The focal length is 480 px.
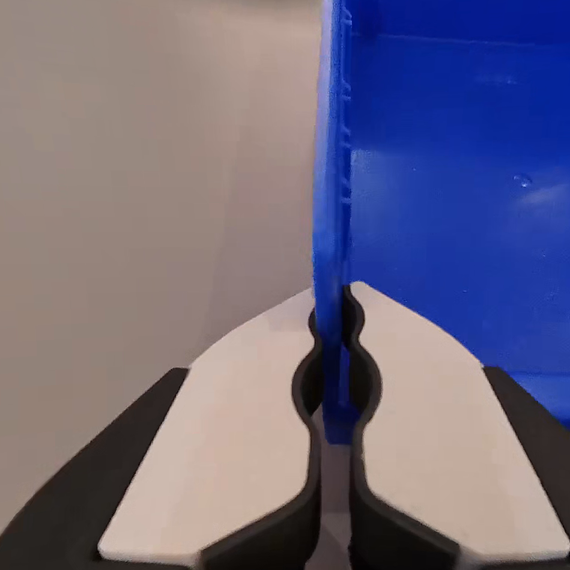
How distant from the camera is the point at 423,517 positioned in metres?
0.06

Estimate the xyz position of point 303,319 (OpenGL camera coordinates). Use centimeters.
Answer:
(0.5, -0.9, -11.0)

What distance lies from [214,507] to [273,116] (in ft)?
0.81

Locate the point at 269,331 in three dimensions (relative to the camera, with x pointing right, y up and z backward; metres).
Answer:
(-0.002, -0.011, -0.107)

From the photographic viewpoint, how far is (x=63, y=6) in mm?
350

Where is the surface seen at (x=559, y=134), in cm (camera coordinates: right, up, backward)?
(15.8, 8.5, -26.8)

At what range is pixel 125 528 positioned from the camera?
2.61 inches

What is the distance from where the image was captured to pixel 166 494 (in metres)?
0.07

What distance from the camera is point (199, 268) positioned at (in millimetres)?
220

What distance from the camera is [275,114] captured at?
0.28 metres

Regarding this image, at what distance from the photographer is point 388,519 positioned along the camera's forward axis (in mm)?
63

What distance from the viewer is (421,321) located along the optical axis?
4.17 inches

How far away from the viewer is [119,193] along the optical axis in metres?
0.25
